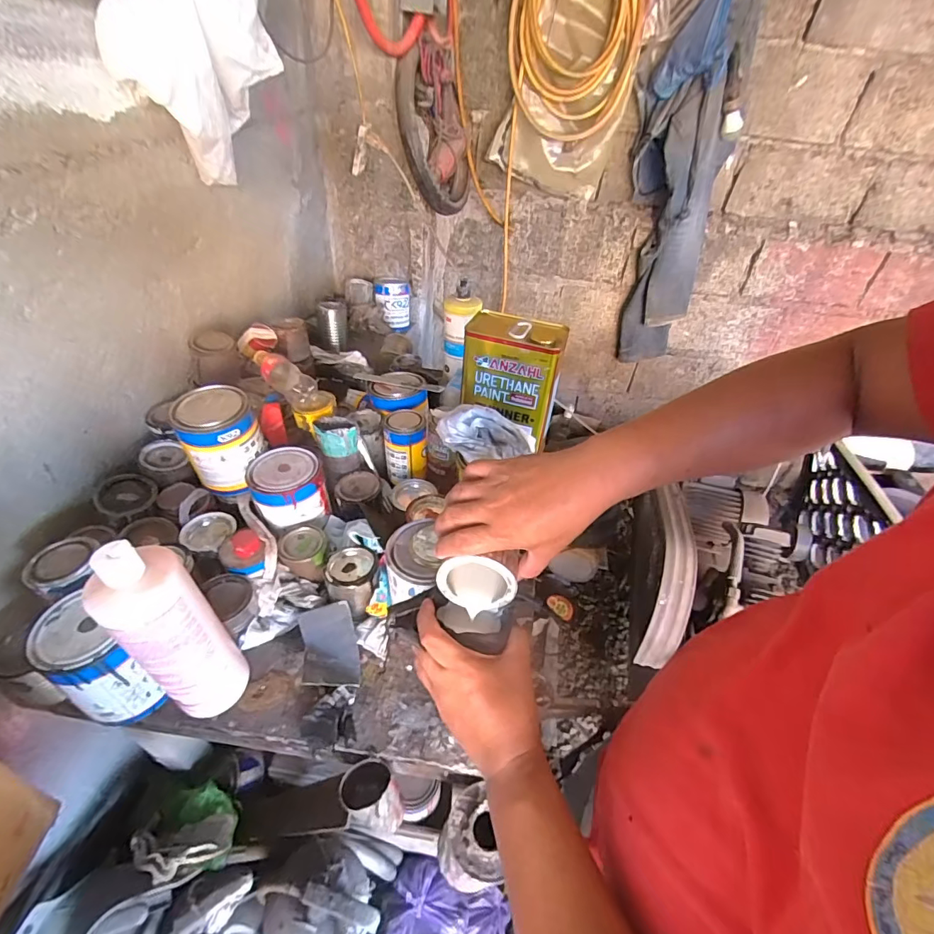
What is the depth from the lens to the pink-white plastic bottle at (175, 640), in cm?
47.7
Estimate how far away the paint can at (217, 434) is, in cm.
69.2
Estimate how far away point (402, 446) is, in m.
0.78
